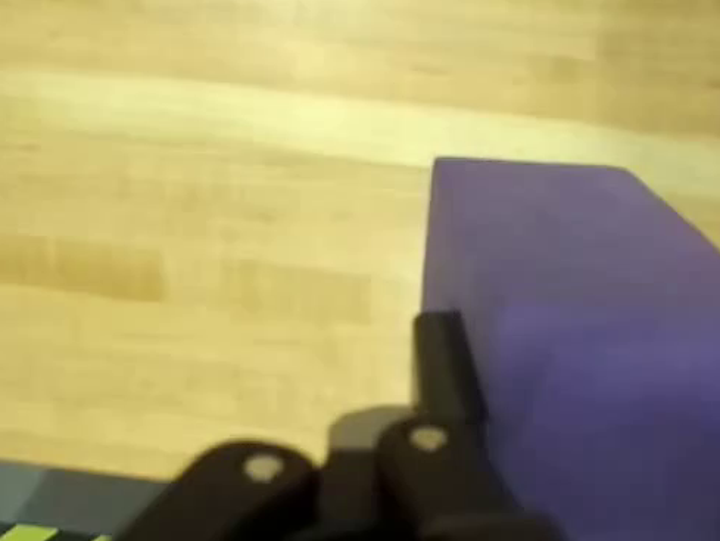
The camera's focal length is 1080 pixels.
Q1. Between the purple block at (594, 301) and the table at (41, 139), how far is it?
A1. 381 millimeters

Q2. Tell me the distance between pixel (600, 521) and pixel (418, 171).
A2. 330 millimeters

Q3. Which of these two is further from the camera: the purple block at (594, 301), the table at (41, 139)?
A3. the table

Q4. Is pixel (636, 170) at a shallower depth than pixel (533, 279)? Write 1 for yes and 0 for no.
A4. 0

